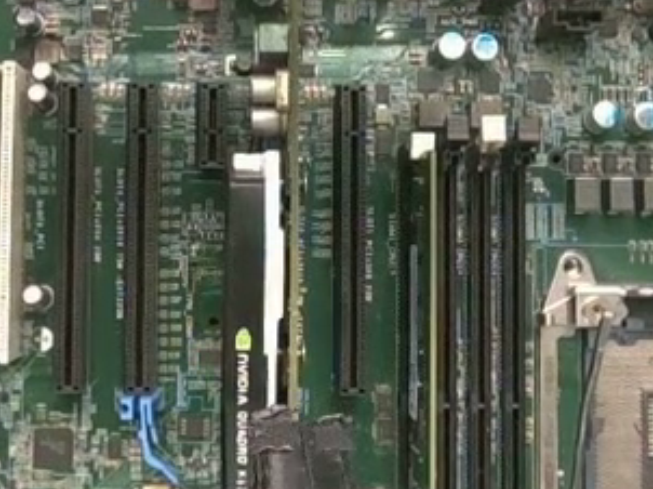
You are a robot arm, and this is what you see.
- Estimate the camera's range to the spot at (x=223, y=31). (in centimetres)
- around 25 cm
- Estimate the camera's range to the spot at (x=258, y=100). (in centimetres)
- around 19 cm
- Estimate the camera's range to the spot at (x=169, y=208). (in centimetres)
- around 25 cm
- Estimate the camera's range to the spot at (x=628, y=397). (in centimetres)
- around 26 cm
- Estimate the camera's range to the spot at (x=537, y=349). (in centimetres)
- around 26 cm
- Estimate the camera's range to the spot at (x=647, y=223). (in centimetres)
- around 26 cm
